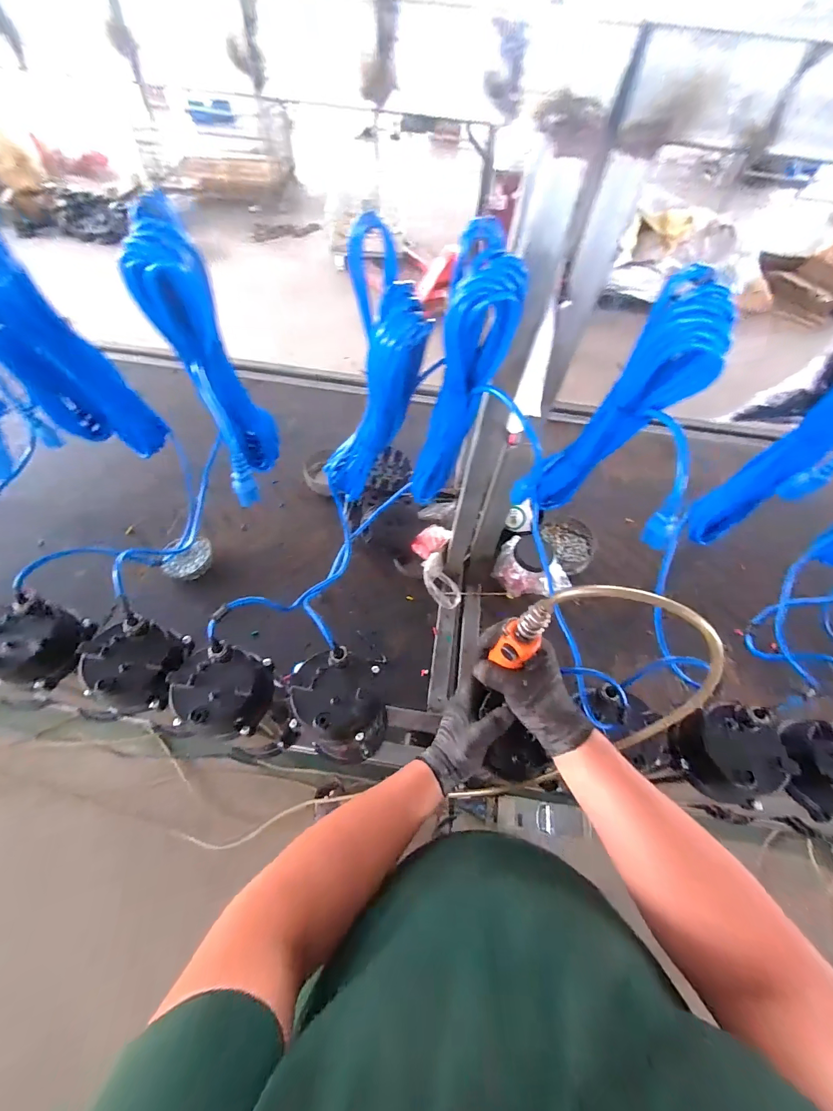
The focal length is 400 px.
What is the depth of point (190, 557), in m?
0.888
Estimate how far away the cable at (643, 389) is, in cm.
48.9
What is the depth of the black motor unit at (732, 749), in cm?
53.5
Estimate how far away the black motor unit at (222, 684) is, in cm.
54.5
